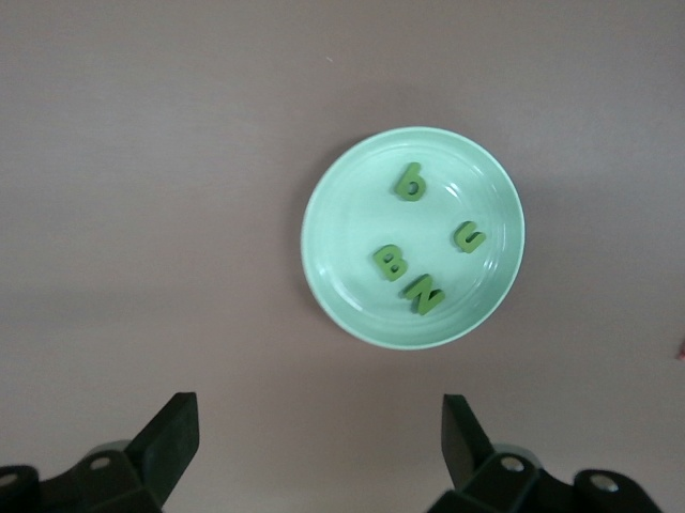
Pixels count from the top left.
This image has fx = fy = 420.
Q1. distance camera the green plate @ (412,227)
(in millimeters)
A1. 389 millimeters

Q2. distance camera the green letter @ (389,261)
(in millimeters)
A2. 387 millimeters

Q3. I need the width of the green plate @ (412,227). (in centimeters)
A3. 19.9 centimeters

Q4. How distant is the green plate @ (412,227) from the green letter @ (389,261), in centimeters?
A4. 3.9 centimeters

